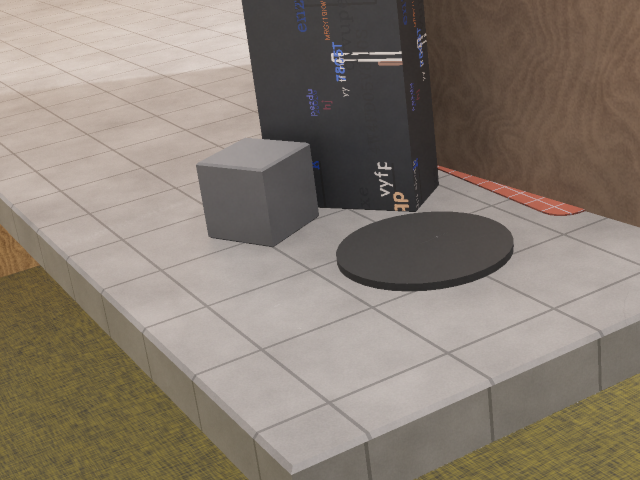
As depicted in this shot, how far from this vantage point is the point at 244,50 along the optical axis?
1.019 meters

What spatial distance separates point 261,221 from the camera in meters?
0.563

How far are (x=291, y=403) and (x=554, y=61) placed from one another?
237 mm

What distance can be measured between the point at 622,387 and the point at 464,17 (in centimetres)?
110.8

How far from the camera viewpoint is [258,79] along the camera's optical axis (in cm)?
59.4

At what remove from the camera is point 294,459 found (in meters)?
0.385

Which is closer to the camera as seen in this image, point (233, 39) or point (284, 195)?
point (284, 195)

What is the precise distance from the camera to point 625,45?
0.504 m

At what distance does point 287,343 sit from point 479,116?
208mm

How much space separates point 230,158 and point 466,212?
0.130 meters

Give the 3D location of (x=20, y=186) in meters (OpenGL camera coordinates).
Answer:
(-0.199, 0.036, -0.717)

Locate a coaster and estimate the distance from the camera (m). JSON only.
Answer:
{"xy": [425, 251], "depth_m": 0.528}

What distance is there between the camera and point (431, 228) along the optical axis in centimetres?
55.4

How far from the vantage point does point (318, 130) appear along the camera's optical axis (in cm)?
59.2

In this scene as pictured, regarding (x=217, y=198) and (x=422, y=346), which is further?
(x=217, y=198)

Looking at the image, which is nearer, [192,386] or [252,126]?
[192,386]

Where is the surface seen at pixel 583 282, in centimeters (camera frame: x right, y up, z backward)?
(11.9, -1.9, -48.5)

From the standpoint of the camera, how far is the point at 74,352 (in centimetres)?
190.1
